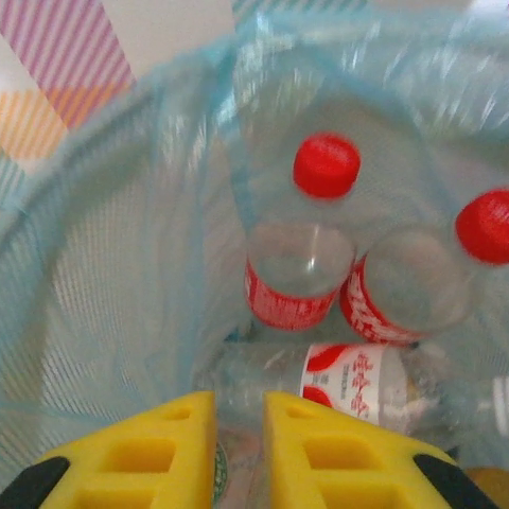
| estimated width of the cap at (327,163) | 2.9 centimeters. |
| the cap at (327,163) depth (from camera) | 18.7 centimeters. |
